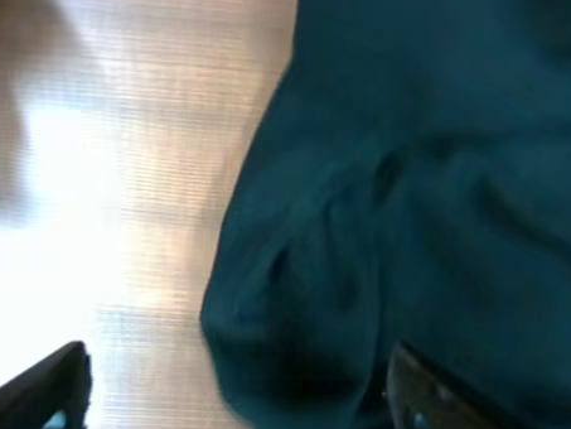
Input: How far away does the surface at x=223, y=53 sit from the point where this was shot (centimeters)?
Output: I'd estimate 20.7cm.
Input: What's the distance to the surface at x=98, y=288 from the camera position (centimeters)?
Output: The camera is 21.1cm from the surface at x=98, y=288.
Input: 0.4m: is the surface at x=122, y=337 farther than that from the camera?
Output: No.
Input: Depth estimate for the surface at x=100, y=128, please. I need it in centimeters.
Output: Roughly 19.9cm.
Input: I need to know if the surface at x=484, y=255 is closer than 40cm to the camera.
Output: Yes.
